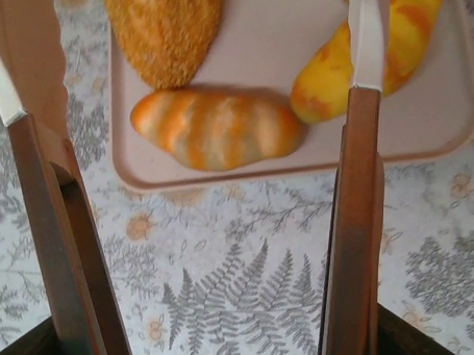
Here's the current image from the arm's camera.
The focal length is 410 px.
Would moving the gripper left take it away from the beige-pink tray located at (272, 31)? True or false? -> True
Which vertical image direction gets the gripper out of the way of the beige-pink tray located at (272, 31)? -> Down
